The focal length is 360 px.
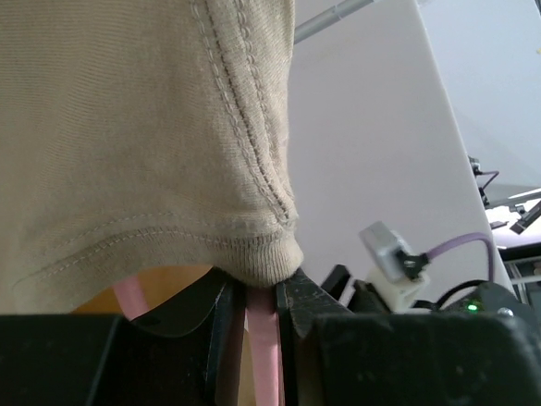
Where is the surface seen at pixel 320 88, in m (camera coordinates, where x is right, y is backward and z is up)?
(0.097, -0.706, 0.222)

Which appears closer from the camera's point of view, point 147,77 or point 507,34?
point 147,77

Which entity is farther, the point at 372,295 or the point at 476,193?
the point at 476,193

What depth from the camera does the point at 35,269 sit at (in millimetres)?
145

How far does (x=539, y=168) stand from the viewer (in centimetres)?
168.2

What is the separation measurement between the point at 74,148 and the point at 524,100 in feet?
6.547

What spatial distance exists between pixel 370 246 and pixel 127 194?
0.220m

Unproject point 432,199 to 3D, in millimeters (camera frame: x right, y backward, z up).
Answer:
(309, -686, 7)

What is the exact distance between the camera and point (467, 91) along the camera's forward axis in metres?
1.696

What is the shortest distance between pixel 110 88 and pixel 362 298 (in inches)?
10.41

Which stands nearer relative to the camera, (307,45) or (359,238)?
(307,45)

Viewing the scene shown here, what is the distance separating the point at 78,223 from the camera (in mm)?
141

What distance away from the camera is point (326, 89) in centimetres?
70.3

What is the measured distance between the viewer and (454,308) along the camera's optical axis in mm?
302

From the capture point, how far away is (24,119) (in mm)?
154

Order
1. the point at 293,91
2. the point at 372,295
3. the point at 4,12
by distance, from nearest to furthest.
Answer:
1. the point at 4,12
2. the point at 372,295
3. the point at 293,91

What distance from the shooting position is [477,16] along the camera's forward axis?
1622 millimetres

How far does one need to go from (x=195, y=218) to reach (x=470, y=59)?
6.341 ft

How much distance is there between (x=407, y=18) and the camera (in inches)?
24.66

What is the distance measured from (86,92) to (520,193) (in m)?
2.052

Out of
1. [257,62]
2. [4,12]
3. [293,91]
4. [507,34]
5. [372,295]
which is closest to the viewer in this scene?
[257,62]

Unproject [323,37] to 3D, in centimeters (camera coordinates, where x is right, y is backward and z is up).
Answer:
(9.8, -68.0, 30.9)

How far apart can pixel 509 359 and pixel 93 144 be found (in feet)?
0.462
